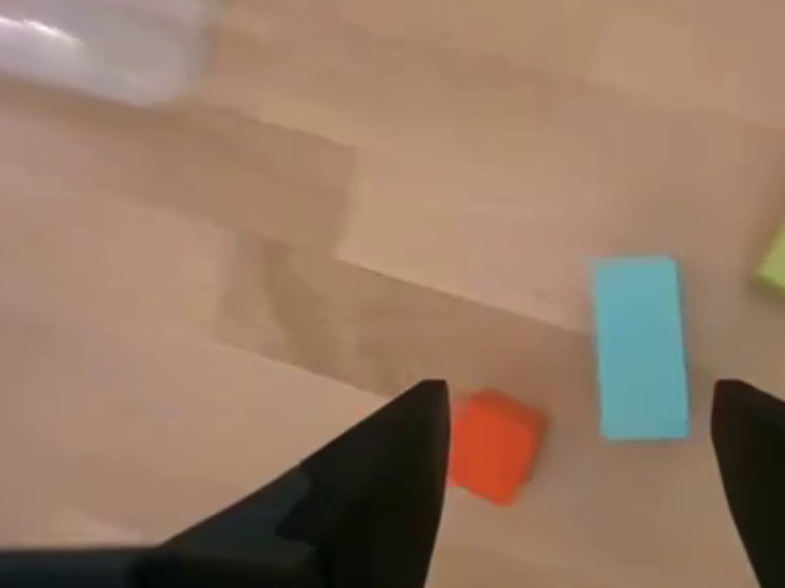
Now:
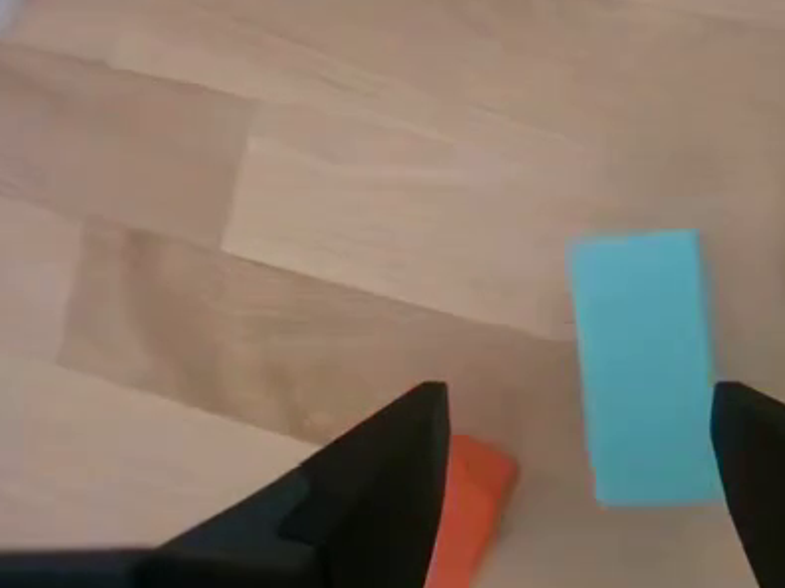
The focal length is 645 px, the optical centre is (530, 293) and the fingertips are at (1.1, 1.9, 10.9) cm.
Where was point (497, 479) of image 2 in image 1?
[536, 423]
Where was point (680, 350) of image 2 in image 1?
[664, 343]
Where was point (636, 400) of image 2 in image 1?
[634, 372]
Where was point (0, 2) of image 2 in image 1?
[182, 72]
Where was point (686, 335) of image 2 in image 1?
[669, 333]
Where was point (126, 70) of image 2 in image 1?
[270, 124]
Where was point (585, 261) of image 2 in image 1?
[601, 278]
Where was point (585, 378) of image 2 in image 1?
[599, 360]
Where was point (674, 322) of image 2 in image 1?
[660, 320]
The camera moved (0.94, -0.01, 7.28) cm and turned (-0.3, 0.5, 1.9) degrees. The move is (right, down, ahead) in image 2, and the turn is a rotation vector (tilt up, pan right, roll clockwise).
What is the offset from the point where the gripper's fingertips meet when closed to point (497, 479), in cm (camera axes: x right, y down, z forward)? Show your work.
Match in image 1: (536, 423)
Lens distortion: small
Without the rotation = (536, 423) rotated by (0.3, -0.5, -1.9) degrees = (535, 419)
Shift in y = 419 − 479 = -60 px
Pixels from centre = 419 − 293 = 126 px
Depth = (focal length × move down − pixels from centre × move ahead) / shift = (645 × (-0.01) − 126 × 7.28) / (-60) = (-6.45 − 917.28) / (-60) = -923.73 / (-60) = 15.4 cm
Right of the camera = (x − centre x) × depth / focal length = (497 − 530) × 15.4 / 645 = -0.8 cm
Down from the camera = (y − centre y) × depth / focal length = (479 − 293) × 15.4 / 645 = 4.4 cm
Offset = (right, down, depth) − fingertips = (-0.8, 4.4, 15.4) − (1.1, 1.9, 10.9) = (-1.9, 2.5, 4.5) cm
Between the fingers? no
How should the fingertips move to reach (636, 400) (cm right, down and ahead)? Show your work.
Match in image 1: (634, 372)
Lens distortion: small
Without the rotation = (634, 372) rotated by (0.3, -0.5, -1.9) degrees = (631, 365)
Shift in y = 365 − 400 = -35 px
Pixels from centre = 365 − 293 = 72 px
Depth = (focal length × move down − pixels from centre × move ahead) / shift = (645 × (-0.01) − 72 × 7.28) / (-35) = (-6.45 − 524.16) / (-35) = -530.61 / (-35) = 15.2 cm
Right of the camera = (x − centre x) × depth / focal length = (636 − 530) × 15.2 / 645 = 2.5 cm
Down from the camera = (y − centre y) × depth / focal length = (400 − 293) × 15.2 / 645 = 2.5 cm
Offset = (right, down, depth) − fingertips = (2.5, 2.5, 15.2) − (1.1, 1.9, 10.9) = (1.4, 0.6, 4.3) cm
Between the fingers? no
